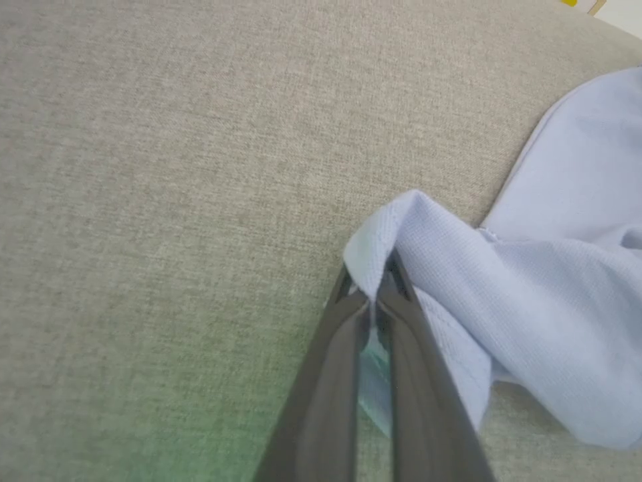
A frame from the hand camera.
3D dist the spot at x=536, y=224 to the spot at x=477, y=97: 0.073 meters
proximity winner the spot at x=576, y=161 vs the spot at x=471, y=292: the spot at x=471, y=292
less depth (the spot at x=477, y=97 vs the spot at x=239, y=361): the spot at x=239, y=361
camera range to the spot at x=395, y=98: 0.148 meters
